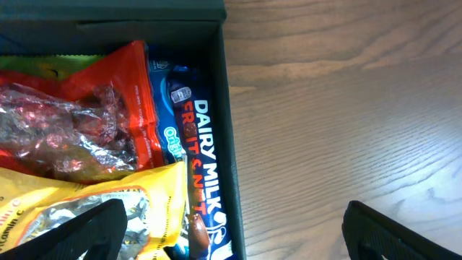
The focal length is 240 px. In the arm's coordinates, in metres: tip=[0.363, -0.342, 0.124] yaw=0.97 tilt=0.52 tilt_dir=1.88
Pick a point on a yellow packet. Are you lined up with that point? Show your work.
Yellow packet: at (42, 201)
Going straight down, the gripper lands at: (199, 176)
Offset right in the picture ≈ -0.090 m
Offset up in the picture ≈ -0.012 m
Picture right, in the arm's axes = (cos(yaw), sin(yaw)) = (cos(0.97), sin(0.97)) = (0.565, 0.825)
Picture up, in the arm's axes = (-sin(yaw), cos(yaw)) = (-0.825, 0.565)
Move = offset right × picture right + offset up × picture up = -0.090 × (0.565, 0.825) + (-0.012) × (-0.825, 0.565) = (-0.041, -0.081) m
New position = tip + move = (0.363, -0.342) + (-0.041, -0.081) = (0.322, -0.423) m
Length of the move = √((-0.041)² + (-0.081)²) = 0.091 m
Lined up (within 0.02 m)? 0.091 ≥ 0.02, so no
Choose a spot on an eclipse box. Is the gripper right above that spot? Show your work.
Eclipse box: at (89, 27)
Going straight down, the gripper lands at: (199, 176)
Offset right in the picture ≈ -0.062 m
Offset up in the picture ≈ 0.087 m
Picture right, in the arm's axes = (cos(yaw), sin(yaw)) = (cos(0.97), sin(0.97)) = (0.565, 0.825)
Picture up, in the arm's axes = (-sin(yaw), cos(yaw)) = (-0.825, 0.565)
Move = offset right × picture right + offset up × picture up = -0.062 × (0.565, 0.825) + 0.087 × (-0.825, 0.565) = (-0.107, -0.002) m
New position = tip + move = (0.363, -0.342) + (-0.107, -0.002) = (0.256, -0.344) m
Length of the move = √((-0.107)² + (-0.002)²) = 0.107 m
Lined up (within 0.02 m)? 0.107 ≥ 0.02, so no
